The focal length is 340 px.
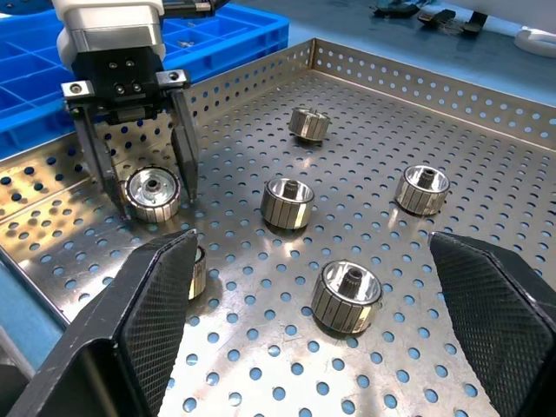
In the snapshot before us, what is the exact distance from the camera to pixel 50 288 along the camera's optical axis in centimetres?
20.2

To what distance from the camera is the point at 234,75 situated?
362 mm

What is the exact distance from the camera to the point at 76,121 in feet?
0.710

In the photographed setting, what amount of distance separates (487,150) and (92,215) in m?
0.364

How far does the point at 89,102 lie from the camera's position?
0.214 m

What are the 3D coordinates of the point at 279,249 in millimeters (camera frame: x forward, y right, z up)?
(236, 5, -26)

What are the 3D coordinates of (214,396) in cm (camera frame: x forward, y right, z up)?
(16.5, -2.8, -9.0)

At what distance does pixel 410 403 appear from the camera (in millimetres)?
166

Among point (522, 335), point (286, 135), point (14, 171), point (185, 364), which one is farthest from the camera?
point (286, 135)

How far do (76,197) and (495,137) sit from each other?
40.5 cm

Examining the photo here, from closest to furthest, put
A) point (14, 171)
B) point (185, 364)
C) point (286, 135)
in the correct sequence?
1. point (185, 364)
2. point (14, 171)
3. point (286, 135)

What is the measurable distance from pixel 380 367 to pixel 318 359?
33mm

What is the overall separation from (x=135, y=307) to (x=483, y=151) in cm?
36.8

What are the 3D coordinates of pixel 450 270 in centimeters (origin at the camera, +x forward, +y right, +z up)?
(9.2, 4.9, -1.6)

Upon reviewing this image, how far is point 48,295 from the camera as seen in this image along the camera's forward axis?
0.647 feet

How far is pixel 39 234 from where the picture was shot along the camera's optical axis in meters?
0.236

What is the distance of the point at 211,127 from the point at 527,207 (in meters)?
0.293

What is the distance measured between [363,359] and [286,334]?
43 mm

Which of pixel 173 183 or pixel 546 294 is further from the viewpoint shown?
pixel 173 183

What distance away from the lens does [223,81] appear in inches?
13.90

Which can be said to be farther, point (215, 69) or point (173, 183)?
point (215, 69)

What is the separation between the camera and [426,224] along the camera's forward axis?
0.259m

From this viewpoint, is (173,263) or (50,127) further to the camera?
(50,127)
